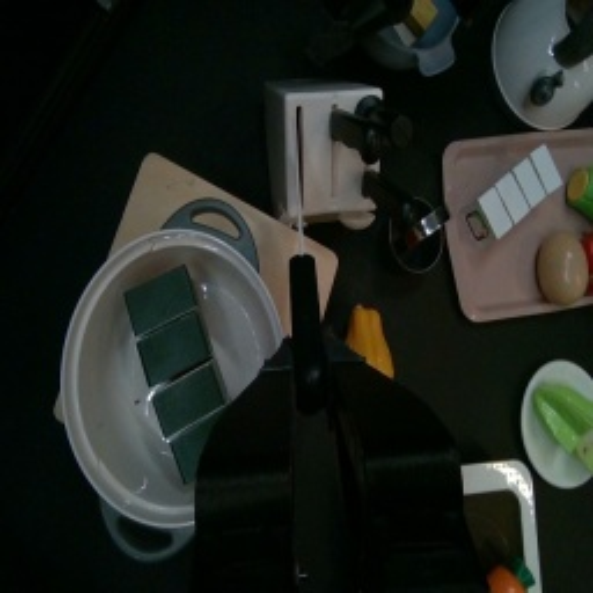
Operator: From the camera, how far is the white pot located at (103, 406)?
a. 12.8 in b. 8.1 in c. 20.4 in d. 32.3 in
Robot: b.
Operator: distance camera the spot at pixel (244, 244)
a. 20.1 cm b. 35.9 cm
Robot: a.
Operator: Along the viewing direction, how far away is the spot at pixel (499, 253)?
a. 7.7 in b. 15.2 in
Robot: b.
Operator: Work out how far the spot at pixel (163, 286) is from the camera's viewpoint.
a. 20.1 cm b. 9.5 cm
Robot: a.
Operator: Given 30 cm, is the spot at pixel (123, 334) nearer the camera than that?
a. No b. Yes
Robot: b.
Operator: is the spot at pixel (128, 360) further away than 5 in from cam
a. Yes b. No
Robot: a.
